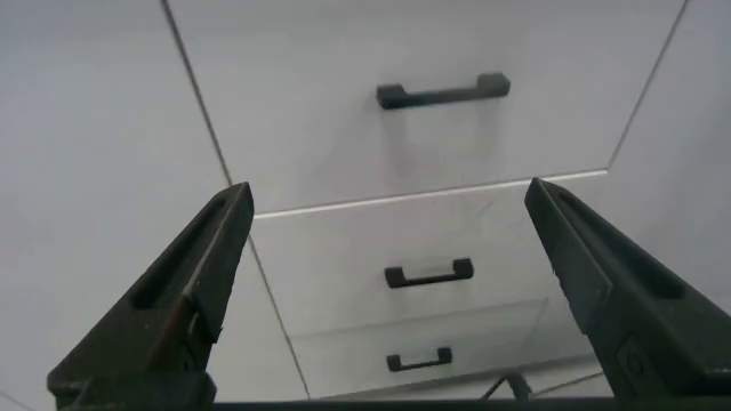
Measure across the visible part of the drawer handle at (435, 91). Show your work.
True span ≈ 10.2 cm
Edges: (377, 98), (510, 83)
Apparent span = √((510 - 377)² + (98 - 83)²) = 134 px
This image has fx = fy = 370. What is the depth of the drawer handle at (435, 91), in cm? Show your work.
Depth = focal length · true span / apparent span = 370 · 10.2 / 134 = 28.2 cm
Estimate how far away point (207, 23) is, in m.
0.226
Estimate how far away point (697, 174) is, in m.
0.413
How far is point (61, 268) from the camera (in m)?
0.339
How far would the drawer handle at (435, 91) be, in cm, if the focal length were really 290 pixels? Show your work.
Depth = focal length · true span / apparent span = 290 · 10.2 / 134 = 22.1 cm
